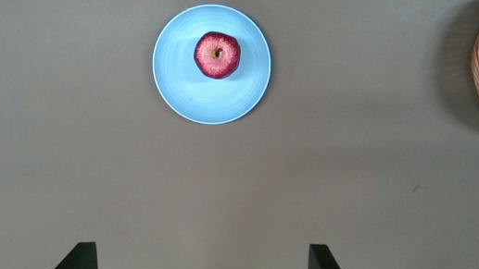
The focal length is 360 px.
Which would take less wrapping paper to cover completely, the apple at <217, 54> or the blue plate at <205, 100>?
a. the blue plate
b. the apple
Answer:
b
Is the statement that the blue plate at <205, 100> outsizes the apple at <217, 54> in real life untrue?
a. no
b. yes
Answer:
a
